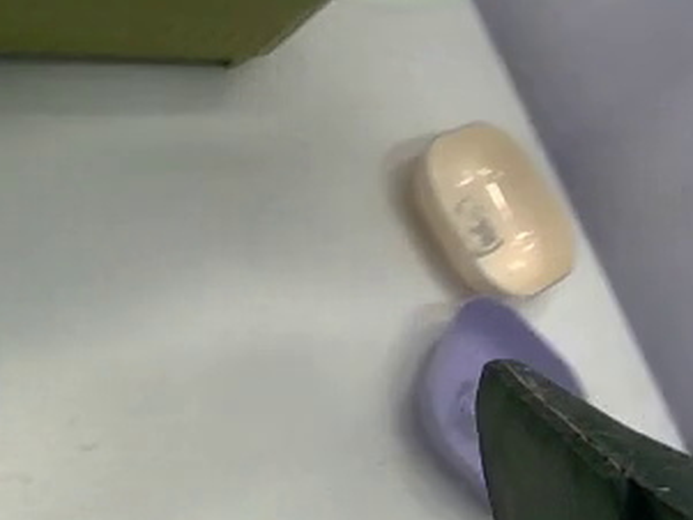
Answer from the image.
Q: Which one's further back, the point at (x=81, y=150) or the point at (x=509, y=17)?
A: the point at (x=509, y=17)
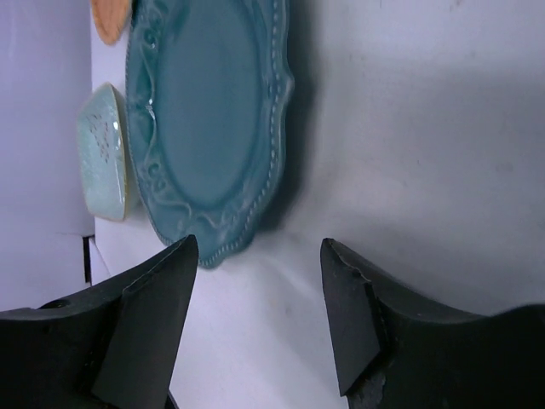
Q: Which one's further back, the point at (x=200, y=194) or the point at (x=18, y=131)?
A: the point at (x=18, y=131)
